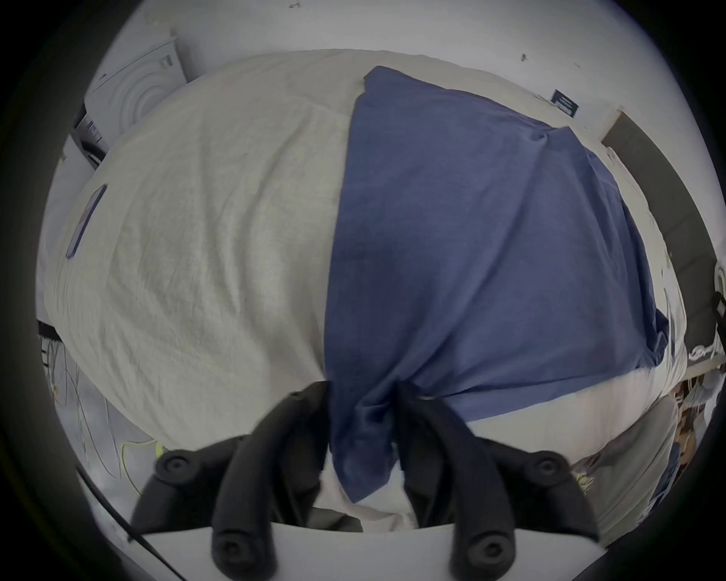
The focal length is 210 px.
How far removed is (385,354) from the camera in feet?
0.464

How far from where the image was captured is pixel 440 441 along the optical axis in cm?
6.8

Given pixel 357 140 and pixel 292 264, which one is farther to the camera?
pixel 357 140

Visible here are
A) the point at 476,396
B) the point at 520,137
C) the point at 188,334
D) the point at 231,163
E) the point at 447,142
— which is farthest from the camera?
the point at 520,137

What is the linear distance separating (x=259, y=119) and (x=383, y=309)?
28.3 cm

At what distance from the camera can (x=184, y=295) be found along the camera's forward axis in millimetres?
122

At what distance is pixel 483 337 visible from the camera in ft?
0.488

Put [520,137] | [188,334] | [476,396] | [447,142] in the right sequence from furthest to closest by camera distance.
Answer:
[520,137], [447,142], [476,396], [188,334]

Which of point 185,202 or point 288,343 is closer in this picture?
point 288,343

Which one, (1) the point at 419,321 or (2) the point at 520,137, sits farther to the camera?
(2) the point at 520,137

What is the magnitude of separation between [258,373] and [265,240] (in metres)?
0.089

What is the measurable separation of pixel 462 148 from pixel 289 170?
21.4 cm

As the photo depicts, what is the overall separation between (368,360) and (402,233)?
103mm

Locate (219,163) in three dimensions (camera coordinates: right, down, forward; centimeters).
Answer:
(-15.3, -13.6, 16.7)

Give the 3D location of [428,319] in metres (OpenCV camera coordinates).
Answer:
(0.047, 0.020, 0.150)

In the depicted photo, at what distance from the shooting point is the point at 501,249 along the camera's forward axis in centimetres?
17.1

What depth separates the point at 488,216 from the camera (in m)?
0.181

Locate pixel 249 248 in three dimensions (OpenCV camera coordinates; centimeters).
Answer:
(-8.0, -3.0, 13.5)

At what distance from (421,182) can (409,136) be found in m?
0.056

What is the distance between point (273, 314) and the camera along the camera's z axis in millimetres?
122

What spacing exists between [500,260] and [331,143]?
0.195 meters

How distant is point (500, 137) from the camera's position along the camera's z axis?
228mm

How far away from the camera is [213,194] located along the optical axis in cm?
15.2
